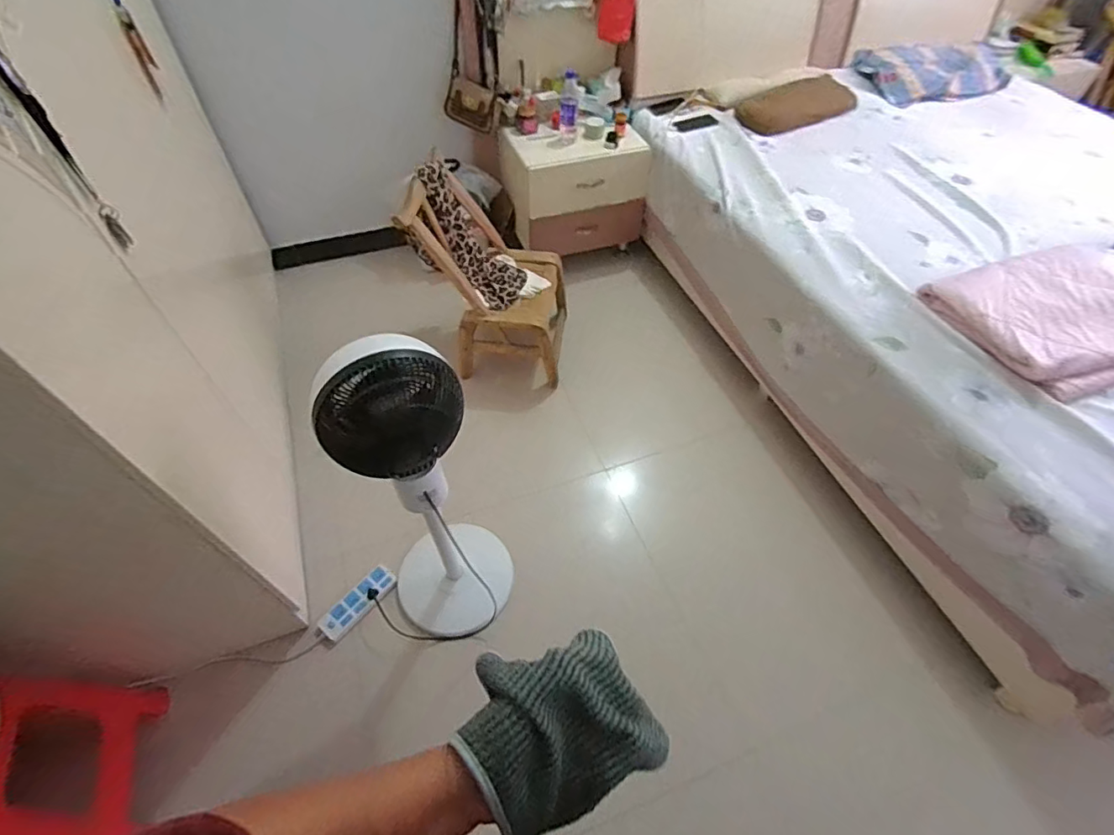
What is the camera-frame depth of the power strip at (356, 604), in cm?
135.5
